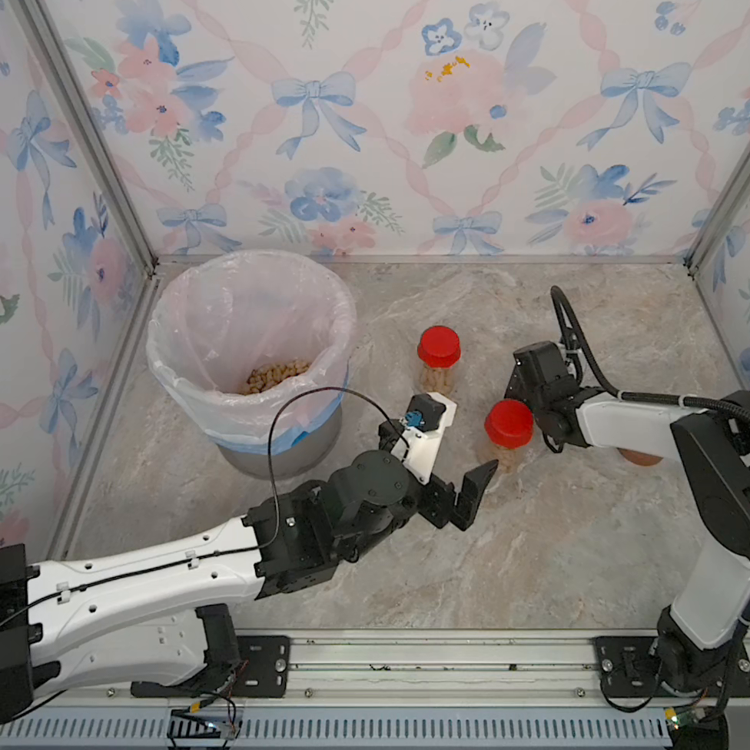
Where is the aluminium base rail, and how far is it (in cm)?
(364, 671), 77.0 cm
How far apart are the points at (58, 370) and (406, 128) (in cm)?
72.5
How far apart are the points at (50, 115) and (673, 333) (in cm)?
116.9
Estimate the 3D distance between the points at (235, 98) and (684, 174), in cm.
84.8
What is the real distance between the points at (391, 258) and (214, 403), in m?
0.637
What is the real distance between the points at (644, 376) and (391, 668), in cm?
65.2
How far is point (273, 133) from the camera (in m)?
1.043
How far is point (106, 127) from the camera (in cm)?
102.6
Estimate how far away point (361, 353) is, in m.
1.086
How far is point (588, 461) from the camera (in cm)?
95.2
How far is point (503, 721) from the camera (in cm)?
72.4
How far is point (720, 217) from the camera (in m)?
1.153
